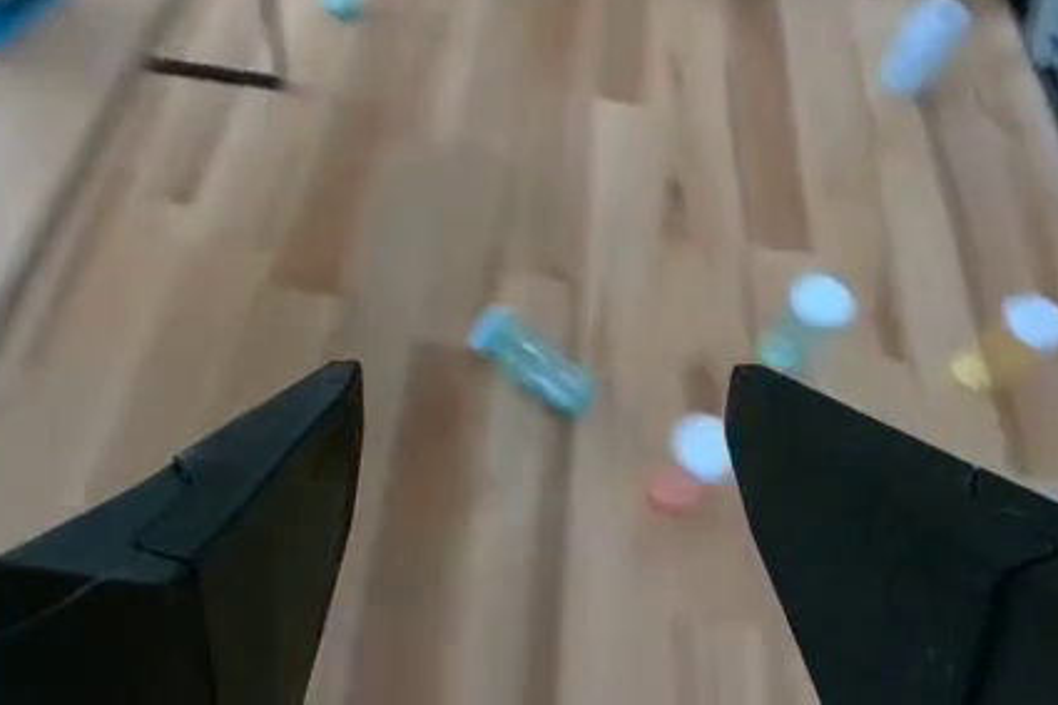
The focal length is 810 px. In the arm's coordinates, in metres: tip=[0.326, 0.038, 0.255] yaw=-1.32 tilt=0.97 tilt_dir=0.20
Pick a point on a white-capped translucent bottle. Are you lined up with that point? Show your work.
White-capped translucent bottle: pixel (822, 307)
Going straight down, the gripper lands at: (472, 696)
Gap right in the picture ≈ 0.160 m
Gap up in the picture ≈ 0.155 m
Picture right, in the arm's axes = (cos(yaw), sin(yaw)) = (cos(-1.32), sin(-1.32)) = (0.248, -0.969)
Picture up, in the arm's axes = (-sin(yaw), cos(yaw)) = (0.969, 0.248)
Move = gap right · picture right + gap up · picture up = 0.160 · (0.248, -0.969) + 0.155 · (0.969, 0.248) = (0.190, -0.117) m
New position = tip + move = (0.326, 0.038) + (0.190, -0.117) = (0.516, -0.079) m
Length of the move = √(0.190² + (-0.117)²) = 0.223 m
Lined up (within 0.02 m)? 0.223 ≥ 0.02, so no
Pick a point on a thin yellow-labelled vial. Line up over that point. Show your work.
Thin yellow-labelled vial: pixel (1034, 332)
Going straight down, the gripper lands at: (472, 696)
Gap right in the picture ≈ 0.264 m
Gap up in the picture ≈ 0.147 m
Picture right, in the arm's axes = (cos(yaw), sin(yaw)) = (cos(-1.32), sin(-1.32)) = (0.248, -0.969)
Picture up, in the arm's axes = (-sin(yaw), cos(yaw)) = (0.969, 0.248)
Move = gap right · picture right + gap up · picture up = 0.264 · (0.248, -0.969) + 0.147 · (0.969, 0.248) = (0.208, -0.219) m
New position = tip + move = (0.326, 0.038) + (0.208, -0.219) = (0.534, -0.181) m
Length of the move = √(0.208² + (-0.219)²) = 0.302 m
Lined up before moving (within 0.02 m)? 0.302 ≥ 0.02, so no
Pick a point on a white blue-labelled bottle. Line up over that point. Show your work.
White blue-labelled bottle: pixel (501, 340)
Going straight down, the gripper lands at: (472, 696)
Gap right in the picture ≈ 0.011 m
Gap up in the picture ≈ 0.157 m
Picture right, in the arm's axes = (cos(yaw), sin(yaw)) = (cos(-1.32), sin(-1.32)) = (0.248, -0.969)
Picture up, in the arm's axes = (-sin(yaw), cos(yaw)) = (0.969, 0.248)
Move = gap right · picture right + gap up · picture up = 0.011 · (0.248, -0.969) + 0.157 · (0.969, 0.248) = (0.155, 0.028) m
New position = tip + move = (0.326, 0.038) + (0.155, 0.028) = (0.481, 0.066) m
Length of the move = √(0.155² + 0.028²) = 0.158 m
Lined up before moving (within 0.02 m)? 0.158 ≥ 0.02, so no
